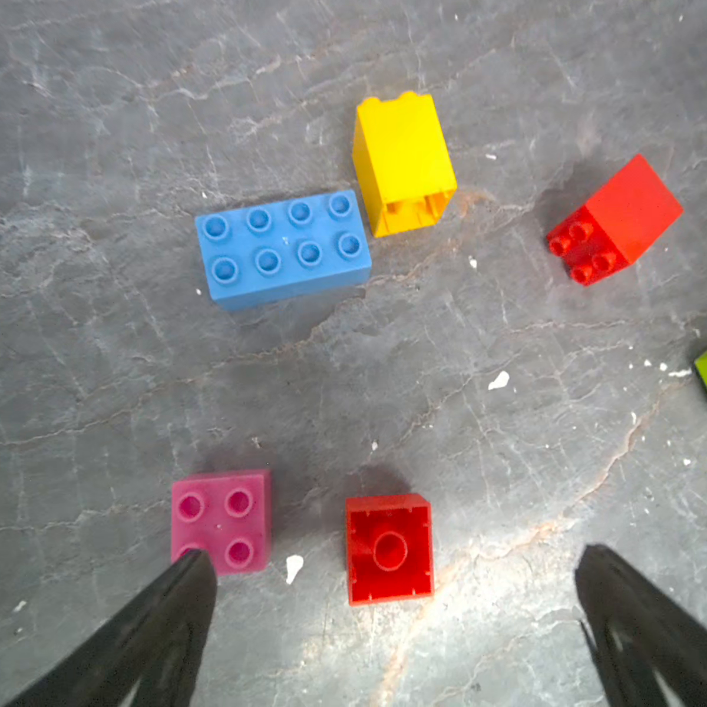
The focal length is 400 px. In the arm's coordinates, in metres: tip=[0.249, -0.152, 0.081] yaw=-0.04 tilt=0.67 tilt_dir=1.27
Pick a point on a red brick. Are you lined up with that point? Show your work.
Red brick: at (388, 548)
Going straight down, the gripper lands at: (364, 526)
Error right in the picture: about 0.008 m
Error up in the picture: about -0.008 m
Picture right, in the arm's axes = (cos(yaw), sin(yaw)) = (cos(-0.04), sin(-0.04)) = (0.999, -0.040)
Picture up, in the arm's axes = (-sin(yaw), cos(yaw)) = (0.040, 0.999)
Move = error right * picture right + error up * picture up = 0.008 * (0.999, -0.040) + (-0.008) * (0.040, 0.999) = (0.008, -0.008) m
Target = tip + move = (0.249, -0.152) + (0.008, -0.008) = (0.257, -0.160) m
Distance to move = sqrt(0.008^2 + (-0.008)^2) = 0.011 m
Lined up (within 0.02 m)? 0.011 < 0.02, so yes
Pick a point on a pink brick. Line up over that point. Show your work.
Pink brick: at (221, 520)
Going straight down, the gripper lands at: (364, 526)
Error right in the picture: about -0.052 m
Error up in the picture: about 0.005 m
Picture right, in the arm's axes = (cos(yaw), sin(yaw)) = (cos(-0.04), sin(-0.04)) = (0.999, -0.040)
Picture up, in the arm's axes = (-sin(yaw), cos(yaw)) = (0.040, 0.999)
Move = error right * picture right + error up * picture up = -0.052 * (0.999, -0.040) + 0.005 * (0.040, 0.999) = (-0.052, 0.007) m
Target = tip + move = (0.249, -0.152) + (-0.052, 0.007) = (0.197, -0.145) m
Distance to move = sqrt((-0.052)^2 + 0.007^2) = 0.052 m
Lined up before moving (within 0.02 m)? 0.052 >= 0.02, so no
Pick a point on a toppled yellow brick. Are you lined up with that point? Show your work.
Toppled yellow brick: at (405, 162)
Going straight down, the gripper lands at: (364, 526)
Error right in the picture: about 0.013 m
Error up in the picture: about 0.132 m
Picture right, in the arm's axes = (cos(yaw), sin(yaw)) = (cos(-0.04), sin(-0.04)) = (0.999, -0.040)
Picture up, in the arm's axes = (-sin(yaw), cos(yaw)) = (0.040, 0.999)
Move = error right * picture right + error up * picture up = 0.013 * (0.999, -0.040) + 0.132 * (0.040, 0.999) = (0.018, 0.131) m
Target = tip + move = (0.249, -0.152) + (0.018, 0.131) = (0.267, -0.021) m
Distance to move = sqrt(0.018^2 + 0.131^2) = 0.132 m
Lined up (within 0.02 m)? 0.132 >= 0.02, so no
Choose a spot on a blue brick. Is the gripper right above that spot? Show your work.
Blue brick: at (285, 248)
Going straight down, the gripper lands at: (364, 526)
Error right in the picture: about -0.033 m
Error up in the picture: about 0.101 m
Picture right, in the arm's axes = (cos(yaw), sin(yaw)) = (cos(-0.04), sin(-0.04)) = (0.999, -0.040)
Picture up, in the arm's axes = (-sin(yaw), cos(yaw)) = (0.040, 0.999)
Move = error right * picture right + error up * picture up = -0.033 * (0.999, -0.040) + 0.101 * (0.040, 0.999) = (-0.029, 0.102) m
Target = tip + move = (0.249, -0.152) + (-0.029, 0.102) = (0.220, -0.050) m
Distance to move = sqrt((-0.029)^2 + 0.102^2) = 0.106 m
Lined up (within 0.02 m)? 0.106 >= 0.02, so no
